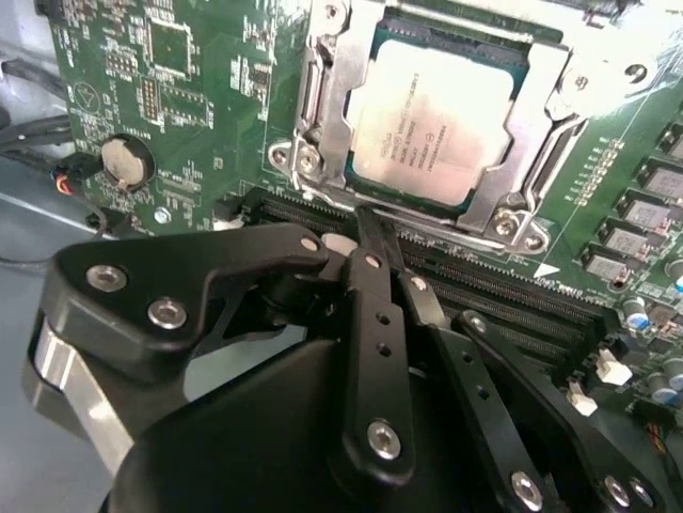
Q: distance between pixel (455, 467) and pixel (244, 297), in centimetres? 6.3 cm or so.
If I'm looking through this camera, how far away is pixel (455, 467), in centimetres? Roughly 7.2 cm.
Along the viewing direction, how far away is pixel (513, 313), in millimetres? The camera is 161 mm from pixel (513, 313).
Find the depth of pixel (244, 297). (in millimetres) The camera is 108 mm from pixel (244, 297).
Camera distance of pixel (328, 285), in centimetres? 11.5 cm from the camera.
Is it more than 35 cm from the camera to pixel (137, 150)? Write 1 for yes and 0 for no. 0
